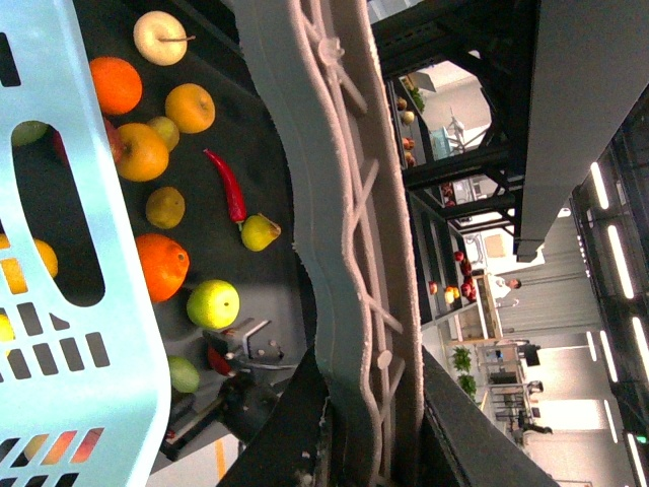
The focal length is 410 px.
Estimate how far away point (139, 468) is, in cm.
20.2
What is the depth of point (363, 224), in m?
0.066
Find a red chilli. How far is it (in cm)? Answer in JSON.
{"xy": [237, 212], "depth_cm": 77.7}
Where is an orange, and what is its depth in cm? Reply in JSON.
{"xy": [116, 78], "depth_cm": 53.9}
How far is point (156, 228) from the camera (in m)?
0.621
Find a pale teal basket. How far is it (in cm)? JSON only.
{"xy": [118, 395], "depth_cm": 23.2}
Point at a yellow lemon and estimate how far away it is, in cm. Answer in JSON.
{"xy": [165, 203], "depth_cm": 60.1}
